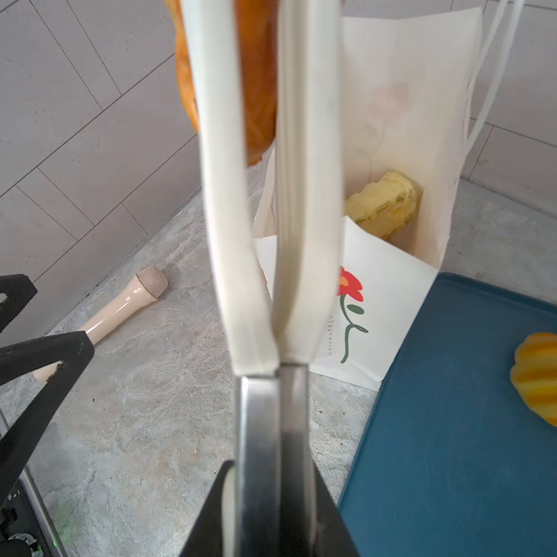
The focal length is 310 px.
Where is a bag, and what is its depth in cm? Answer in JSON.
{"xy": [387, 288], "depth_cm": 19.9}
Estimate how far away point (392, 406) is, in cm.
36.4
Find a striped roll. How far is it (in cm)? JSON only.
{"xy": [554, 381], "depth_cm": 30.3}
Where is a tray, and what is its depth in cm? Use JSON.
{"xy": [459, 435], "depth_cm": 33.7}
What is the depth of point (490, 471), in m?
0.319
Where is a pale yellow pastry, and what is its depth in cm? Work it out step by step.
Position in the image: (385, 205)
Opposite edges: (368, 183), (403, 227)
Span in the image = √((403 - 368)² + (227 - 183)²) = 56 px
Real span ≈ 6.3 cm
Depth = focal length × real span / span in the image = 310 × 6.3 / 56 = 34.9 cm
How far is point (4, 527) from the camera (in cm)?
39.7
